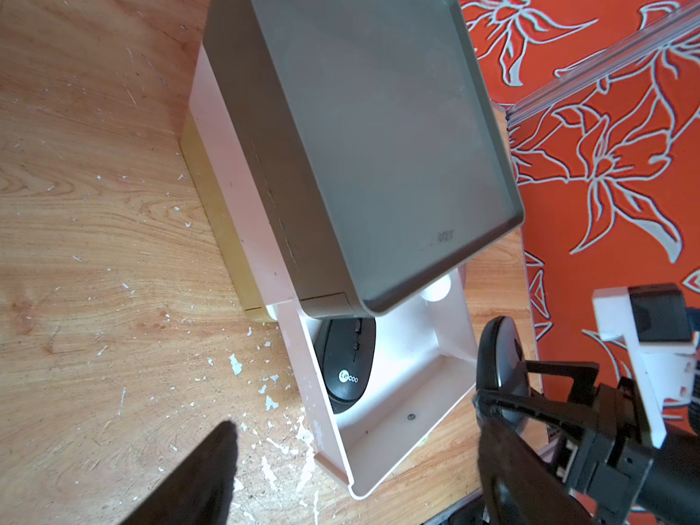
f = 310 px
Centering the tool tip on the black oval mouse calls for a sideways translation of 1 centimetre to the left.
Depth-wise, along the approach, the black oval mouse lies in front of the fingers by 16 centimetres.
